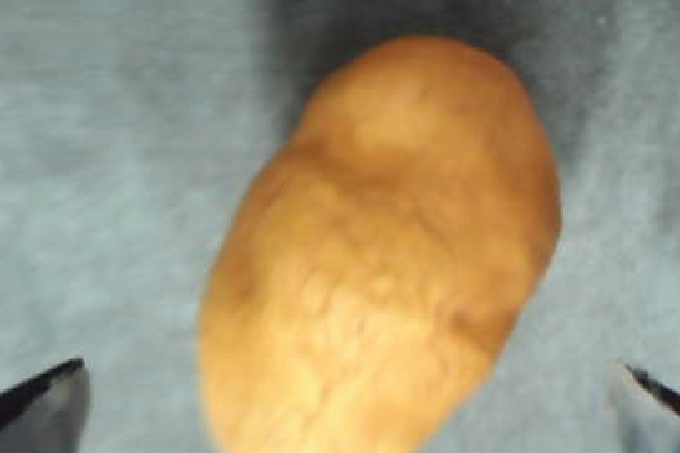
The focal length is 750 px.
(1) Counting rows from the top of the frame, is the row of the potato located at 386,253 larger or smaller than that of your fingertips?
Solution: smaller
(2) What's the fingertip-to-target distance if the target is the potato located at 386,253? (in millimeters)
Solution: 28 millimeters
